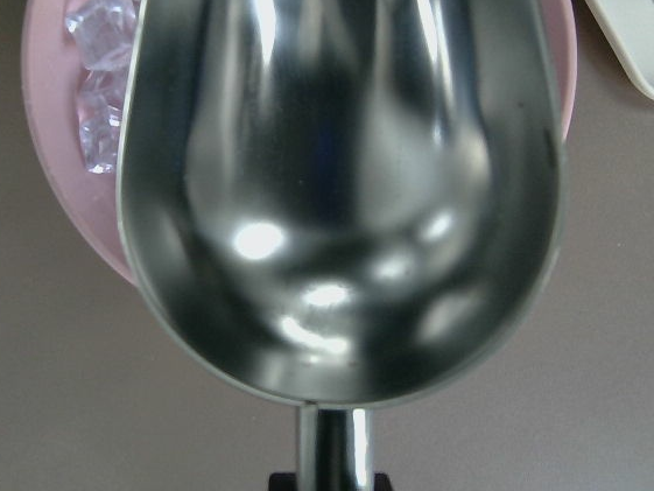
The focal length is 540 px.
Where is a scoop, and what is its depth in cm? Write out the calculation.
Location: (342, 163)
Opposite edges: (119, 211), (558, 211)
Apparent size = 558 - 119 = 439 px
Real size: about 10.9 cm
Distance = focal length * real size / apparent size = 540 * 10.9 / 439 = 13.4 cm
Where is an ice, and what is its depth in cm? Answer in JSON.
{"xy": [103, 27], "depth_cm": 21.3}
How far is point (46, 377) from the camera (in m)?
0.29
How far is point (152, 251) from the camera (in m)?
0.13
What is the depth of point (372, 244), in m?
0.14
